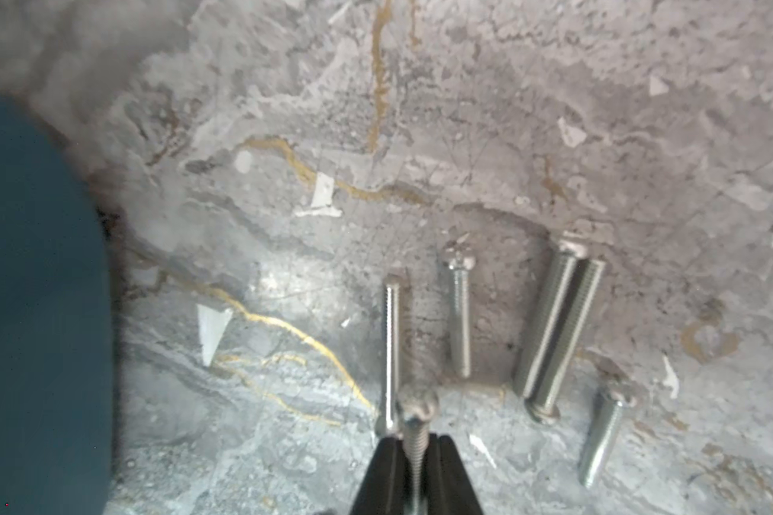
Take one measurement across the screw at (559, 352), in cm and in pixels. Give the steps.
Physical span: about 4.5 cm
Edges: (538, 422), (588, 259)
Apparent span = sqrt((588 - 538)^2 + (422 - 259)^2) = 170 px
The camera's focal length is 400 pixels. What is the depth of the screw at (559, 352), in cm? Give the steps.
Distance = focal length * physical span / apparent span = 400 * 4.5 / 170 = 10.6 cm
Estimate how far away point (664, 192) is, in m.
0.093
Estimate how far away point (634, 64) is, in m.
0.085
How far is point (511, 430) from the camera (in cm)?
11.5
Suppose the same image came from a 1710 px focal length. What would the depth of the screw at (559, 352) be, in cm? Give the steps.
Distance = focal length * physical span / apparent span = 1710 * 4.5 / 170 = 45.3 cm
